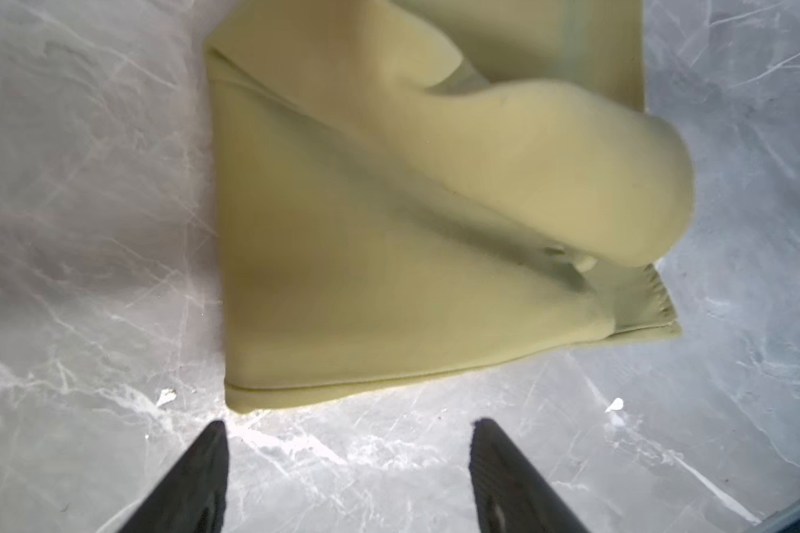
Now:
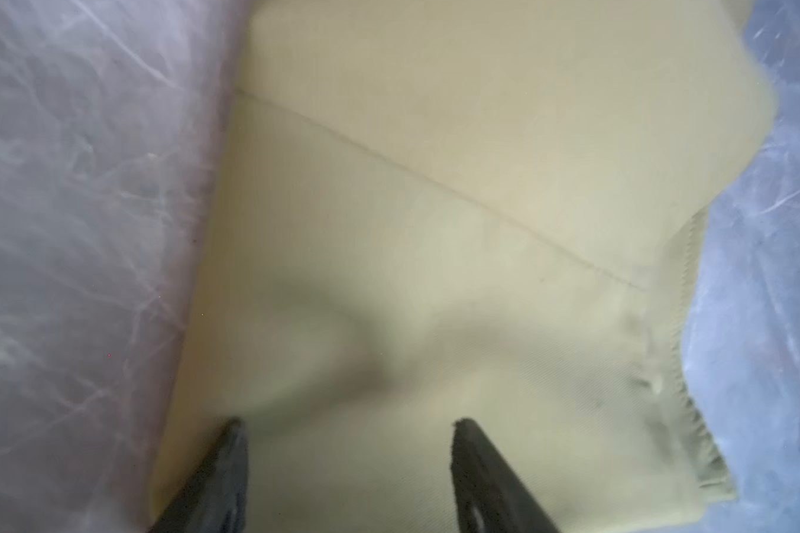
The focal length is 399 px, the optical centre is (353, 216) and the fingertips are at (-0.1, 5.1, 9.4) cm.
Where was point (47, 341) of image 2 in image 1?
[139, 244]
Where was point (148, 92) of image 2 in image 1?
[167, 96]
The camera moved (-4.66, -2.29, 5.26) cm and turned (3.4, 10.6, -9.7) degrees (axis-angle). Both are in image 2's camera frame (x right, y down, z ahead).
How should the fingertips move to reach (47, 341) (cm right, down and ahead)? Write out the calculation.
In image 1: (139, 244)
Lens distortion: small
Without the rotation = (139, 244) rotated by (-3.4, -10.6, 9.7) degrees = (27, 225)
Shift in y = 225 − 341 = -116 px
Pixels from centre = 225 − 216 = 9 px
Depth = (focal length × move down − pixels from centre × move ahead) ÷ shift = (399 × (-2.29) − 9 × 5.26) ÷ (-116) = (-913.71 − 47.34) ÷ (-116) = -961.05 ÷ (-116) = 8.3 cm
Right of the camera ≈ -6.4 cm
Down from the camera ≈ 2.4 cm
Offset = (right, down, depth) − fingertips = (-6.4, 2.4, 8.3) − (-0.1, 5.1, 9.4) = (-6.3, -2.7, -1.1) cm
Between the fingers? no
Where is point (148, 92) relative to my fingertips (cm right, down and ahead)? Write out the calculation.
In image 1: (167, 96)
Lens distortion: small
Without the rotation = (167, 96) rotated by (-3.4, -10.6, 9.7) degrees = (97, 71)
Shift in x = 97 − 148 = -51 px
Pixels from centre = 97 − 353 = -256 px
Depth = (focal length × move right − pixels from centre × move ahead) ÷ shift = (399 × (-4.66) − (-256) × 5.26) ÷ (-51) = (-1859.34 − (-1346.56)) ÷ (-51) = -512.78 ÷ (-51) = 10.1 cm
Right of the camera ≈ -5.2 cm
Down from the camera ≈ -2.9 cm
Offset = (right, down, depth) − fingertips = (-5.2, -2.9, 10.1) − (-0.1, 5.1, 9.4) = (-5.1, -8.0, 0.7) cm
Between the fingers? no
